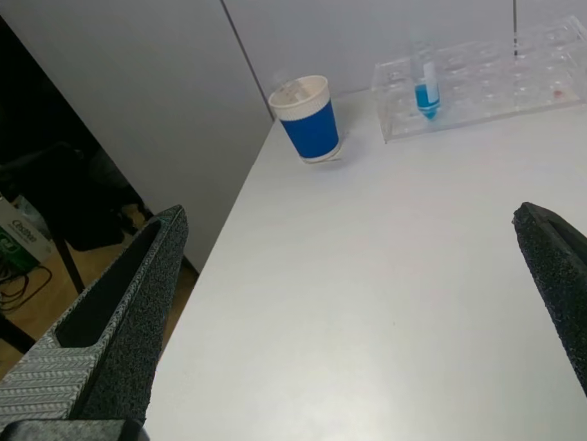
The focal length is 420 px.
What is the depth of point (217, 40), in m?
0.69
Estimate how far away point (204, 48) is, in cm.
70.0
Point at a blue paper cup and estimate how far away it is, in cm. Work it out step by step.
Location: (300, 100)
Edges: (295, 79), (312, 162)
Apparent span = √((312 − 295)² + (162 − 79)²) = 85 px
Real span ≈ 11.5 cm
Distance from the camera = focal length × real span / apparent span = 420 × 11.5 / 85 = 56.8 cm
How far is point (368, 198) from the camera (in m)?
0.47
